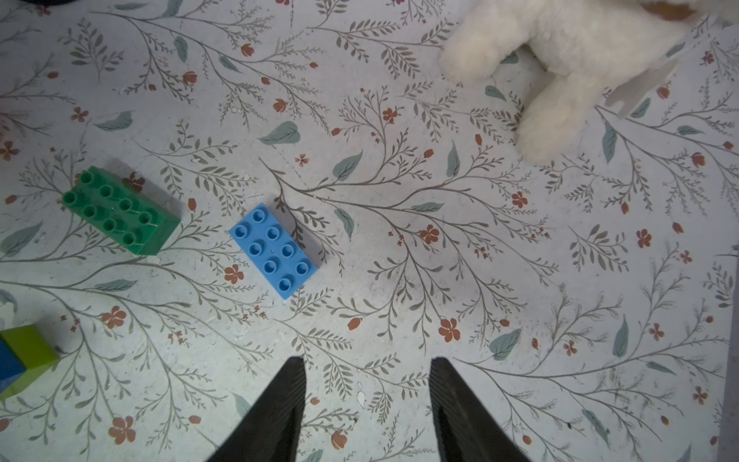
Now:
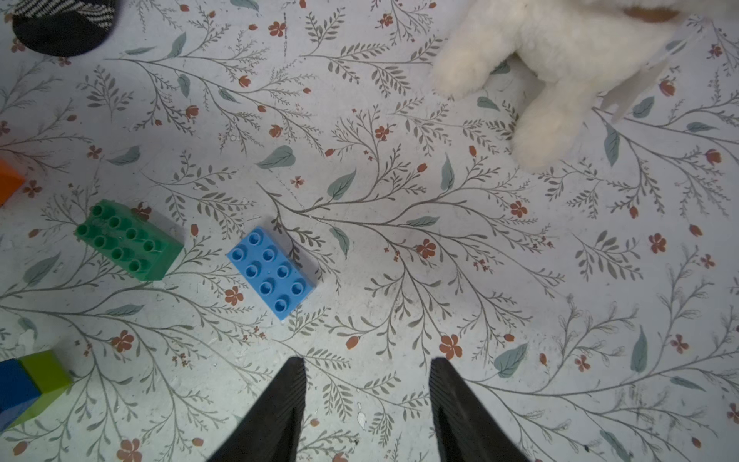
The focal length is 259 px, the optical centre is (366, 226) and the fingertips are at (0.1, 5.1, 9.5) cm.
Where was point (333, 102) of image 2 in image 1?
[341, 80]
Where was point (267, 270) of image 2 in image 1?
[271, 249]
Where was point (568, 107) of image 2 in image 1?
[576, 102]
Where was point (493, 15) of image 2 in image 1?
[511, 1]
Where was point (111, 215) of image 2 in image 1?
[101, 184]
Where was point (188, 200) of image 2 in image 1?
[185, 173]
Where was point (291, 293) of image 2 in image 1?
[296, 273]
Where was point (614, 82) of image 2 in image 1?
[623, 78]
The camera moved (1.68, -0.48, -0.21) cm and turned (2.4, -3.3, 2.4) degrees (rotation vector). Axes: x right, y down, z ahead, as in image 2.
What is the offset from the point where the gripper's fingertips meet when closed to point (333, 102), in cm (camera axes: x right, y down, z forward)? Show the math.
Same point in image 1: (341, 80)
Lens distortion: small
Corrected for the turn = (341, 80) rotated by (-2.4, 3.3, -2.4) degrees = (351, 95)
Parallax in x = 351 − 333 = 18 px
Pixels from centre = 351 − 366 = -15 px
Depth = (focal length × move right − pixels from centre × move ahead) ÷ parallax = (259 × 1.68 − (-15) × (-0.21)) ÷ 18 = (435.12 − 3.15) ÷ 18 = 431.97 ÷ 18 = 24.0 cm
Right of the camera ≈ -3.0 cm
Down from the camera ≈ -10.7 cm
Offset = (right, down, depth) − fingertips = (-3.0, -10.7, 24.0) − (0.1, 5.1, 9.5) = (-3.1, -15.8, 14.5) cm
Is that point where the fingertips would close? no
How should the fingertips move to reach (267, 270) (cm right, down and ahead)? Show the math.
Same point in image 1: (271, 249)
Lens distortion: small
Corrected for the turn = (271, 249) rotated by (-2.4, 3.3, -2.4) degrees = (288, 263)
Parallax in x = 288 − 267 = 21 px
Pixels from centre = 288 − 366 = -78 px
Depth = (focal length × move right − pixels from centre × move ahead) ÷ parallax = (259 × 1.68 − (-78) × (-0.21)) ÷ 21 = (435.12 − 16.38) ÷ 21 = 418.74 ÷ 21 = 19.9 cm
Right of the camera ≈ -7.6 cm
Down from the camera ≈ 3.2 cm
Offset = (right, down, depth) − fingertips = (-7.6, 3.2, 19.9) − (0.1, 5.1, 9.5) = (-7.7, -1.9, 10.4) cm
Is that point where the fingertips would close? no
